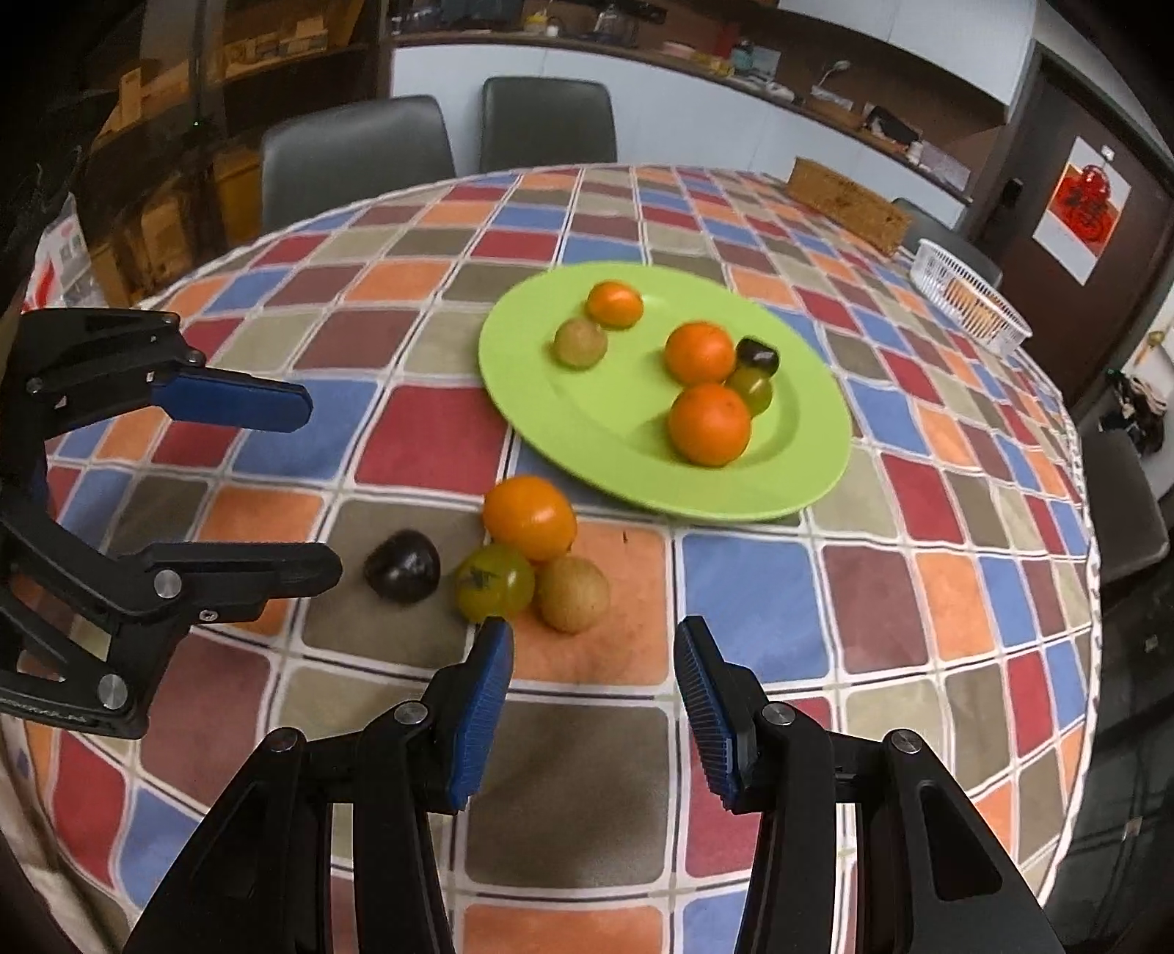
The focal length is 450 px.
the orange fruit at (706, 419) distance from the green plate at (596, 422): 5.5 centimetres
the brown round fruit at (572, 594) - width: 2.6 centimetres
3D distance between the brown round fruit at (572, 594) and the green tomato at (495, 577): 2.7 centimetres
